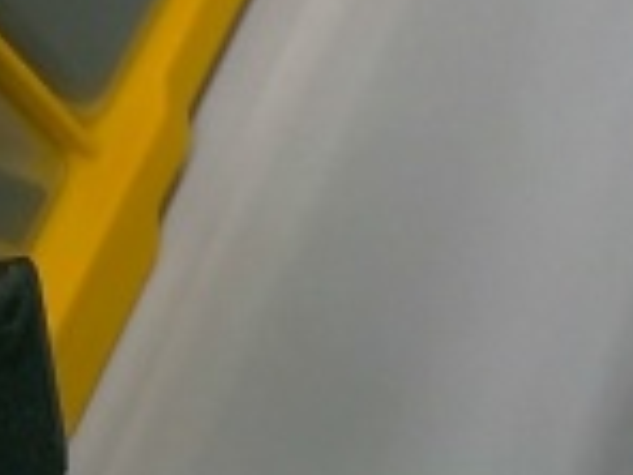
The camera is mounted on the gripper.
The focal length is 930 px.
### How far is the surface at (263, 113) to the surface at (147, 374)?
Close to 7.0 cm.

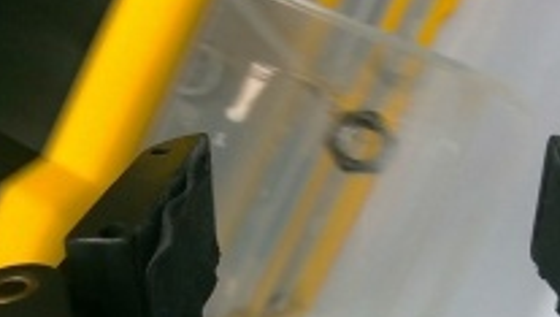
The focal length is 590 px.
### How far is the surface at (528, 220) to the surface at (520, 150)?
Close to 4.9 cm.

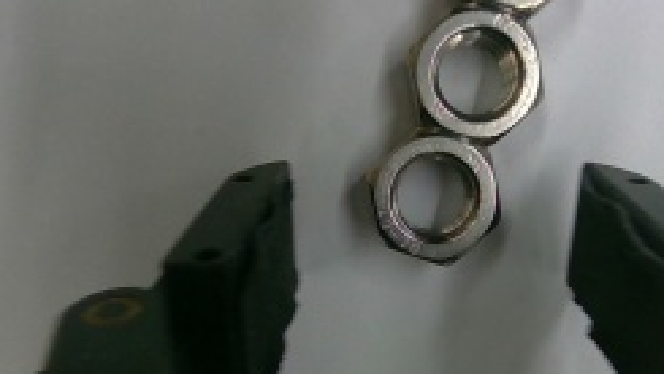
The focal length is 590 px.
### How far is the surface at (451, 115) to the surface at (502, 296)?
Close to 3.6 cm.

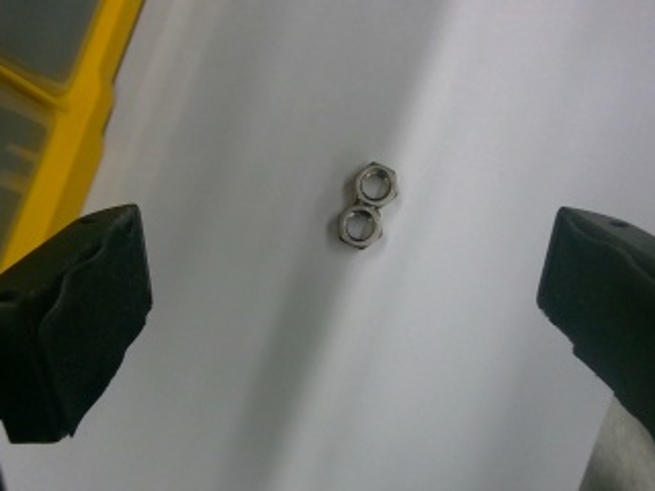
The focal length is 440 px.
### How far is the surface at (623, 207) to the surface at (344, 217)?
Close to 14.1 cm.

